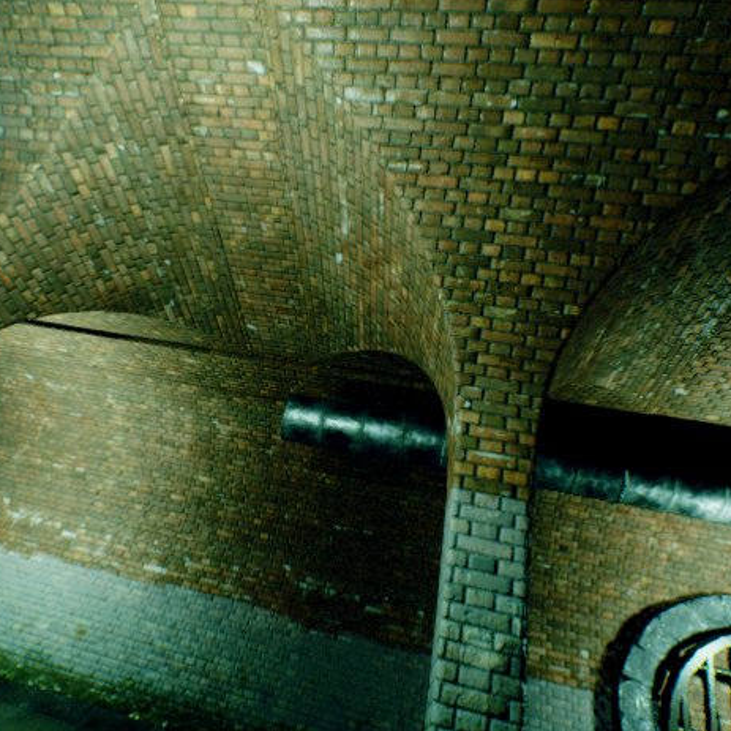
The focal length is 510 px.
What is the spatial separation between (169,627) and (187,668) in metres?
0.62

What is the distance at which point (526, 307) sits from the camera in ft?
12.1

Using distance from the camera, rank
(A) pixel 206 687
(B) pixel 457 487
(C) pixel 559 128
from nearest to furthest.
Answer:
(B) pixel 457 487, (C) pixel 559 128, (A) pixel 206 687

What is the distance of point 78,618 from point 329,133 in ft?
24.6

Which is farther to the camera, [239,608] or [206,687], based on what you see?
[239,608]

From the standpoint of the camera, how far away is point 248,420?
7.86 meters

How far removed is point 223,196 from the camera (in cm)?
494

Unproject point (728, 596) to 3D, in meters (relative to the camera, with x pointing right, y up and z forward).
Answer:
(4.79, -3.06, 6.93)

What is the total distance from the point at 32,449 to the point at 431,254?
8.24 m

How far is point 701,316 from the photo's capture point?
15.9 feet

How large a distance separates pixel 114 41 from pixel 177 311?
2894 mm

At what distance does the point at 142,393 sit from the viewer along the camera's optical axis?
26.4ft

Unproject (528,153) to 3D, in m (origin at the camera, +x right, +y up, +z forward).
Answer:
(1.15, 1.51, 3.68)

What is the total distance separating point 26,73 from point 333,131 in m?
2.68

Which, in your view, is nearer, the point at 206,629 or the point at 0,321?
the point at 0,321

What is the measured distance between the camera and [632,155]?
358 centimetres

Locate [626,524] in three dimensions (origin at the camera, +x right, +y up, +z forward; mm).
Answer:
(3621, -2231, 7239)

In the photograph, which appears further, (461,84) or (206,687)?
(206,687)

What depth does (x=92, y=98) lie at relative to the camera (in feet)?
13.6

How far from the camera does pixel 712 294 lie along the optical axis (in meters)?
4.63

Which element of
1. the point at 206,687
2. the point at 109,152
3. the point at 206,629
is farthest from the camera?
the point at 206,629

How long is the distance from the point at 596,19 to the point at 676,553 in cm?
678

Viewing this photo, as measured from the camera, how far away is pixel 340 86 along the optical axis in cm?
375
